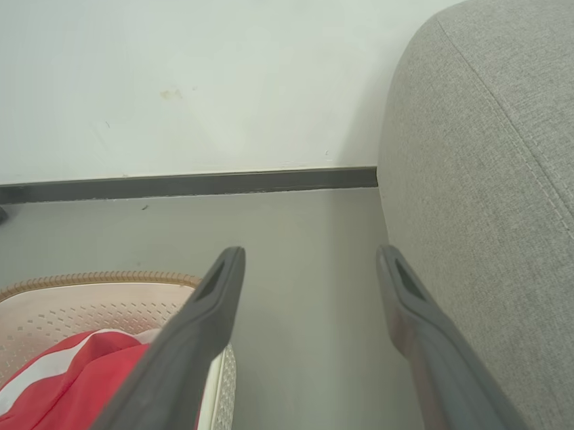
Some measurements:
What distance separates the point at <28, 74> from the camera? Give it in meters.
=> Approx. 0.549m.
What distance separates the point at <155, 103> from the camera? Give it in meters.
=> Approx. 0.560m.
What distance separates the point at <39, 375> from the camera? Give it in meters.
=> Approx. 0.334m.
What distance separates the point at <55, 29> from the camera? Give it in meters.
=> Approx. 0.496m.
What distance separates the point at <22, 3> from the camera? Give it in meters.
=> Approx. 0.477m.
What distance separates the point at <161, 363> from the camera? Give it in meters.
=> Approx. 0.070m.
